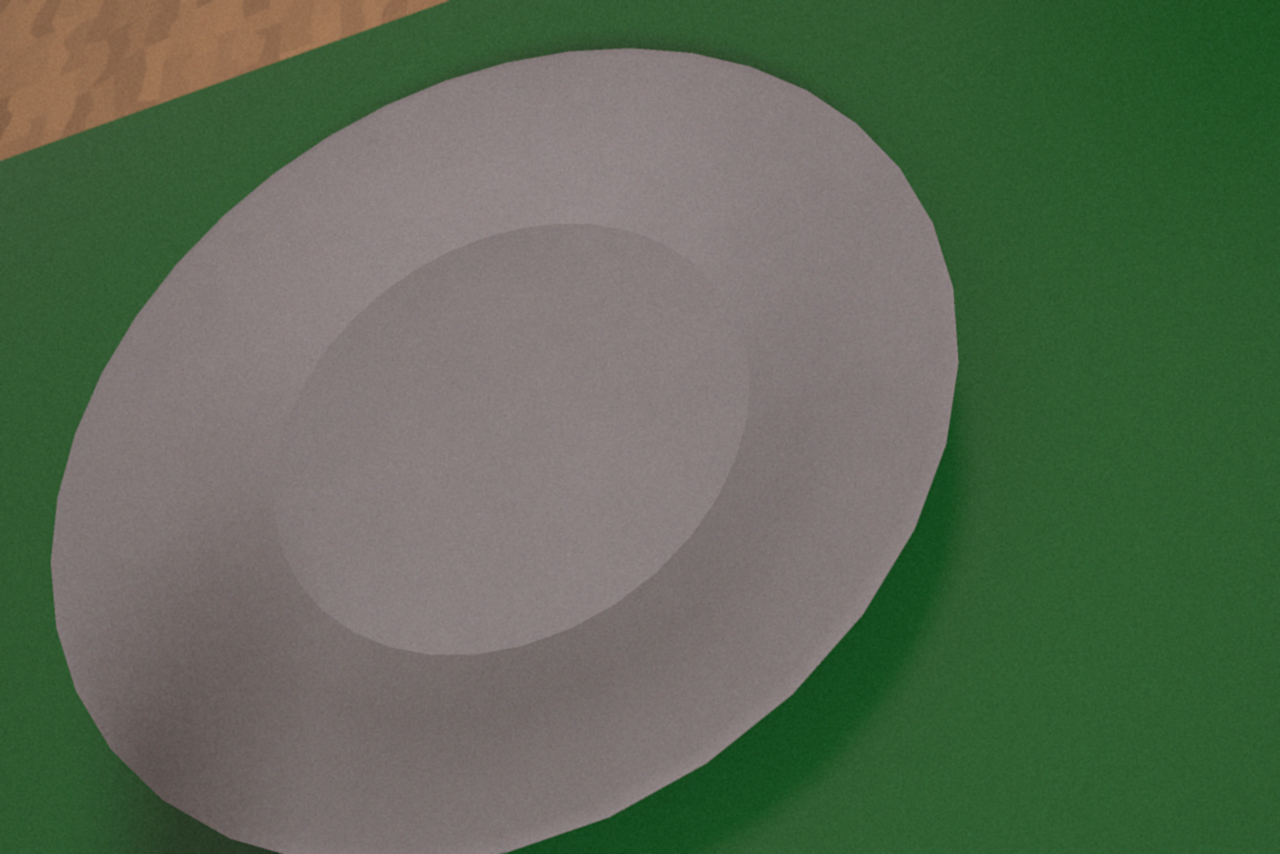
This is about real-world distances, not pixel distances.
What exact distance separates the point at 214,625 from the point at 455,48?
19.9 centimetres

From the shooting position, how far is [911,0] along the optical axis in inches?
11.51

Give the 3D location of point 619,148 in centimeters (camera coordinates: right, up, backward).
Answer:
(-0.5, 7.1, -27.5)

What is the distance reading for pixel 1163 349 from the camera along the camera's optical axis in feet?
0.706

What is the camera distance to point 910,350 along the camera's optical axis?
0.208 m

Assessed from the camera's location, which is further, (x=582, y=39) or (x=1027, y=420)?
(x=582, y=39)

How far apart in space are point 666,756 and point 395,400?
0.122 m

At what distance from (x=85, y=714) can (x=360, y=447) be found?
3.32 inches

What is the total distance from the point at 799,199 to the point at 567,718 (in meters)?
0.126

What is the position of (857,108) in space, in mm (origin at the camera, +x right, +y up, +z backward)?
(56, 82, -276)

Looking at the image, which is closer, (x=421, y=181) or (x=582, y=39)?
(x=421, y=181)

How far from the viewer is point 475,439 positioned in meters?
0.247

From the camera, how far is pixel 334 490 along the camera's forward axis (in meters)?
0.251

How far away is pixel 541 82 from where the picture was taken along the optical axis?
0.936ft

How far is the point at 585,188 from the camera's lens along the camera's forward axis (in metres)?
0.277

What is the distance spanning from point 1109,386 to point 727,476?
0.078 meters

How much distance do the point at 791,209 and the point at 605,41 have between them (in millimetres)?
110

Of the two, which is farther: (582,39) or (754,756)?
(582,39)

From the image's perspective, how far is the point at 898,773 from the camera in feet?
0.610

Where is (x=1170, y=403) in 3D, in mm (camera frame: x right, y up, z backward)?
(103, 5, -209)

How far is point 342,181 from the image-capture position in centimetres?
29.1

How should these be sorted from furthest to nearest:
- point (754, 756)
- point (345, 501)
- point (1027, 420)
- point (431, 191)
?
point (431, 191)
point (345, 501)
point (1027, 420)
point (754, 756)

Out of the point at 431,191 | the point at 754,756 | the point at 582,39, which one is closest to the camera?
the point at 754,756
